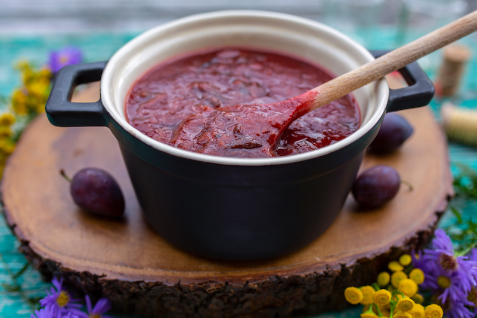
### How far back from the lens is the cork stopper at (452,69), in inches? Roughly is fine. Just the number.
20

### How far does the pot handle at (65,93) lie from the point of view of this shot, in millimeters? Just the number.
324

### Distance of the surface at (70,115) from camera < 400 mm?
yes

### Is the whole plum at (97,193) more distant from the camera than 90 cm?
no

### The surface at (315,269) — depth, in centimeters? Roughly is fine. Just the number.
34

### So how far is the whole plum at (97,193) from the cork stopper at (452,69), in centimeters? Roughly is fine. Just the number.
30

